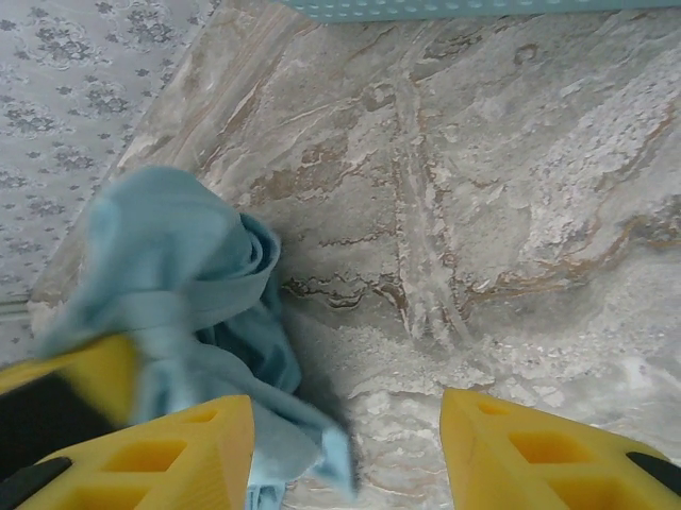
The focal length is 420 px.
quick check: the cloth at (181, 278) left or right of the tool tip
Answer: left
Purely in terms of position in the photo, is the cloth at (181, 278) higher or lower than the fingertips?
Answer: higher
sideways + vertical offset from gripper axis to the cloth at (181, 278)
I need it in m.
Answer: left 0.092 m and down 0.041 m
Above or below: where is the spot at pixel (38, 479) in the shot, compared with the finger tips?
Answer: below
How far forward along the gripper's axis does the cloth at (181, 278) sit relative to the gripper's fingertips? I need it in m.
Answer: 0.139 m
